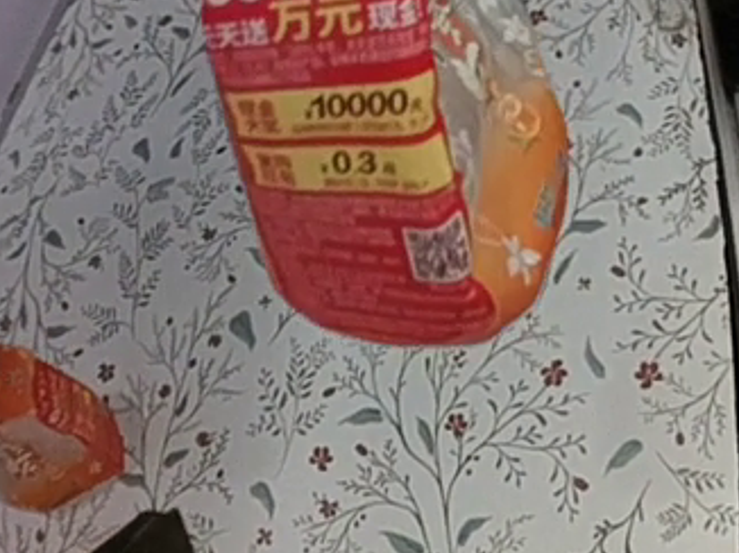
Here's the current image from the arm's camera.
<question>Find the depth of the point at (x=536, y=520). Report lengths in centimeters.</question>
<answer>46.8 cm.</answer>
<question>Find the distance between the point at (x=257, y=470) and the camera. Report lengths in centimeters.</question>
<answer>53.5 cm.</answer>
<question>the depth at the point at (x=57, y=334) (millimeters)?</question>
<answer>635 mm.</answer>
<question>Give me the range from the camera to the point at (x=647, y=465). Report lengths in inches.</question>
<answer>18.1 in.</answer>
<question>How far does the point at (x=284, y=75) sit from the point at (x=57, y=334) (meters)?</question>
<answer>0.573 m.</answer>
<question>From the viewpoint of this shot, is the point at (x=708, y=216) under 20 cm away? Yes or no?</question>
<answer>No.</answer>
